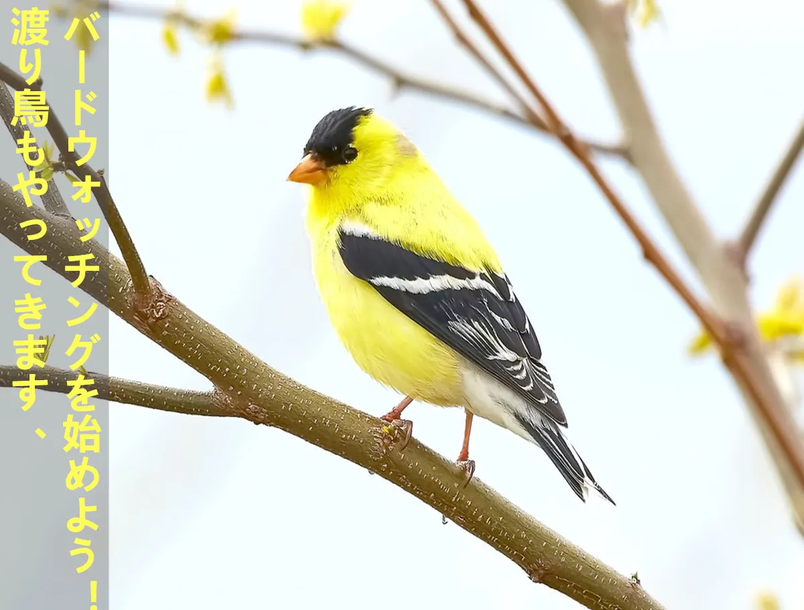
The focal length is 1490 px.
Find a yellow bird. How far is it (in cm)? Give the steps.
Pixel: (423, 287)
Edges: (313, 129), (583, 500)
Apparent size = √((583 − 313)² + (500 − 129)²) = 459 px
Physical size ≈ 11.2 cm
Distance = focal length × physical size ÷ apparent size = 1490 × 11.2 ÷ 459 = 36.4 cm
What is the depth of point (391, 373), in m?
0.355
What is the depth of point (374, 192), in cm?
39.3
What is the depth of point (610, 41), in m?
0.282
